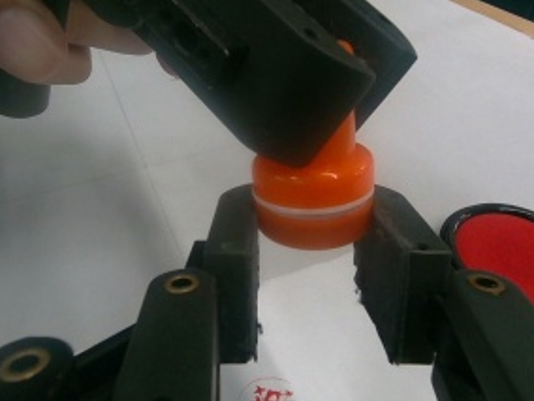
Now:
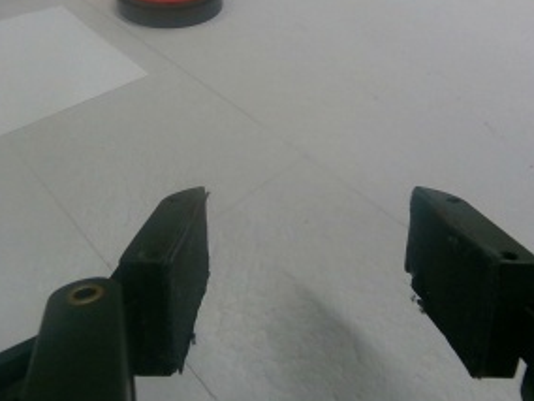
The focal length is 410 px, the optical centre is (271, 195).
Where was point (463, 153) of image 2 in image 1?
out of view
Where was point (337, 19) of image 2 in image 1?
out of view
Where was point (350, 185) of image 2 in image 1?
out of view
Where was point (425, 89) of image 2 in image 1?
out of view
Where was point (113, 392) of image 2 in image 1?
on the gripper
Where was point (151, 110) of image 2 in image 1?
out of view
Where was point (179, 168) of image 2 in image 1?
out of view
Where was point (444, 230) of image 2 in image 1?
on the gripper
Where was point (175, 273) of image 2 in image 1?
on the gripper
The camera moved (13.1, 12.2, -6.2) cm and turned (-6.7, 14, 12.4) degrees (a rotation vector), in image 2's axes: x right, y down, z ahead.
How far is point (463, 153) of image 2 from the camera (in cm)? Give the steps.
Same point in image 1: out of view, so can't triangulate
Estimated depth: about 18.8 cm
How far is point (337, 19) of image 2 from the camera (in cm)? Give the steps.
Same point in image 1: out of view, so can't triangulate
Estimated depth: about 26.9 cm
